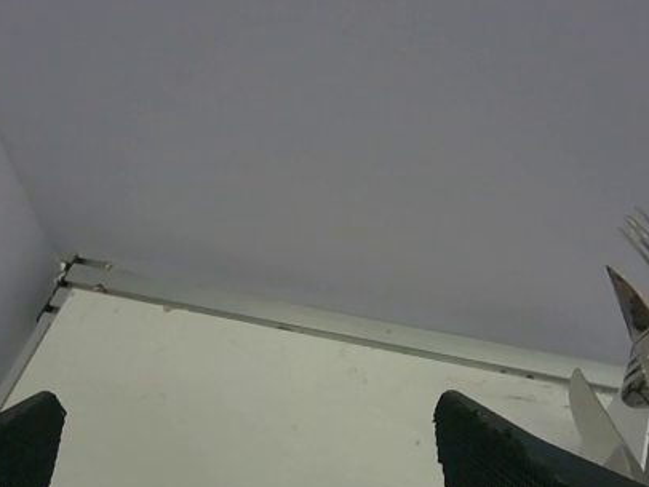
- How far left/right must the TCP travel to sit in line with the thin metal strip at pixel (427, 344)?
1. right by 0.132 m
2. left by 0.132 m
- 1. right by 0.132 m
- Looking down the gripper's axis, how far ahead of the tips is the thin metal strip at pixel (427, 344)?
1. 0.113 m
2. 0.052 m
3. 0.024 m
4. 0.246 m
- 4. 0.246 m
